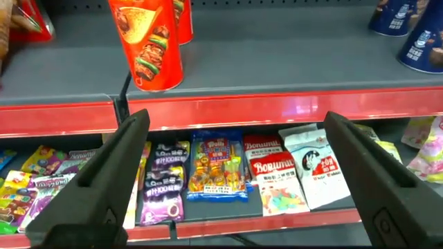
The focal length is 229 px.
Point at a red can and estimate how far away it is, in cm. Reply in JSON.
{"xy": [149, 41], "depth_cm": 23.9}
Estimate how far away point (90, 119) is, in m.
0.29
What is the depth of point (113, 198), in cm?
8.2
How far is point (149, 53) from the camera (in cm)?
24.7
